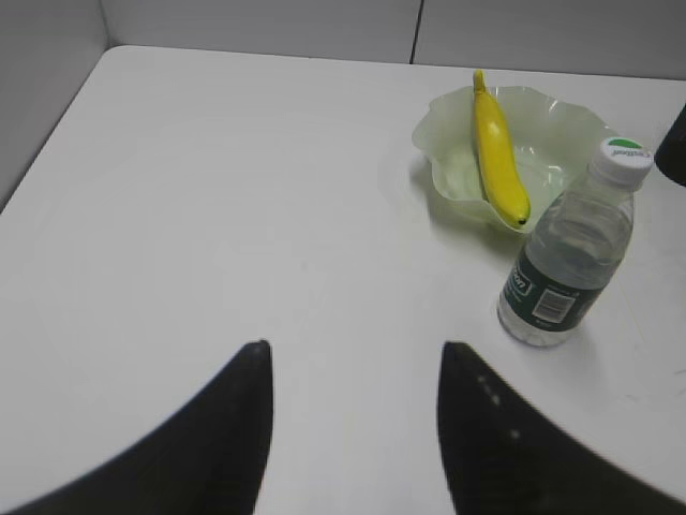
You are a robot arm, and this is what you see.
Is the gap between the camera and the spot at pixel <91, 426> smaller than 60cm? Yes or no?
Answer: Yes.
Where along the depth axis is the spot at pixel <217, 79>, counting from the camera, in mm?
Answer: ~642mm.
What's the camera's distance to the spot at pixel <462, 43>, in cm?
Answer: ~68.5cm.
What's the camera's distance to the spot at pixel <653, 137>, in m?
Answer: ~0.619m.
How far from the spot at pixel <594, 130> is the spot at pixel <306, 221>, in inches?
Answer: ~12.2in.
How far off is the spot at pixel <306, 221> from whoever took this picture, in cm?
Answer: ~48.7cm.
